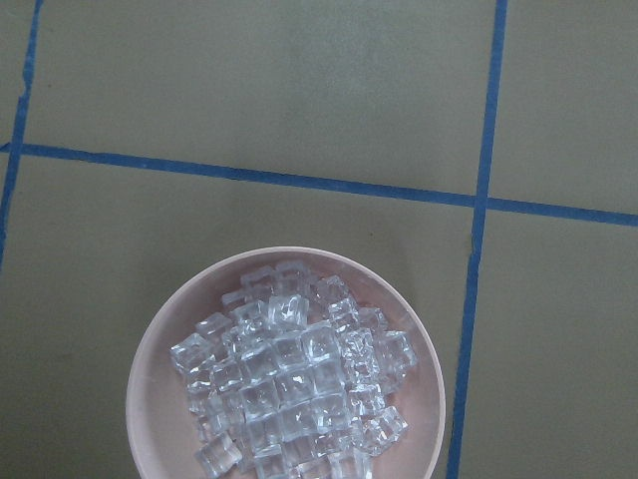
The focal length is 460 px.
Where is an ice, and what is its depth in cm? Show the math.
Pixel: (260, 399)
Edges: (243, 404), (277, 394)
Apparent span = sqrt((277 - 243)^2 + (404 - 394)^2) = 35 px
True span: about 2.6 cm
Distance from the camera = focal length * true span / apparent span = 460 * 2.6 / 35 = 34.2 cm
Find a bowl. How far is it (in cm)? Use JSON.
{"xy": [160, 423], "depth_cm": 32.0}
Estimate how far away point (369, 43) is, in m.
0.405
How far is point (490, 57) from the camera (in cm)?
40.4
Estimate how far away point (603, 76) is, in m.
0.402
